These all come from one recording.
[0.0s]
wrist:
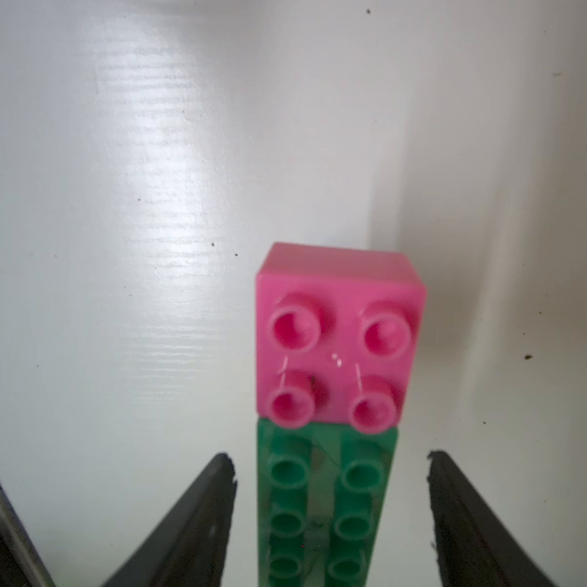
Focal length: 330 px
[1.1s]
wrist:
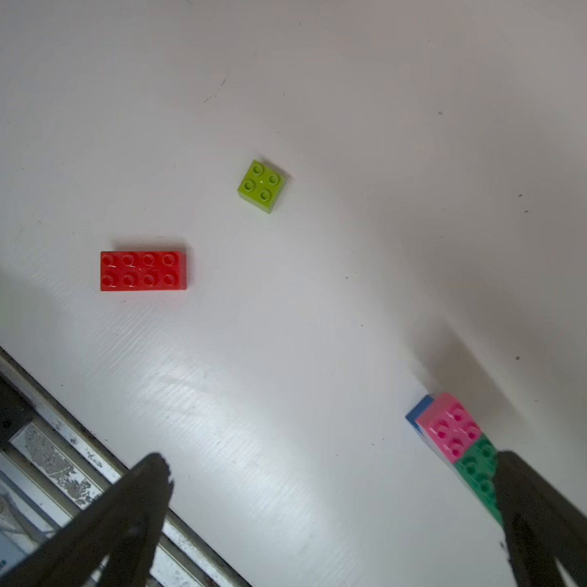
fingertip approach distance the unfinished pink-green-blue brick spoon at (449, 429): 12.4 cm
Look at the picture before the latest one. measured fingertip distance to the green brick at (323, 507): 0.7 cm
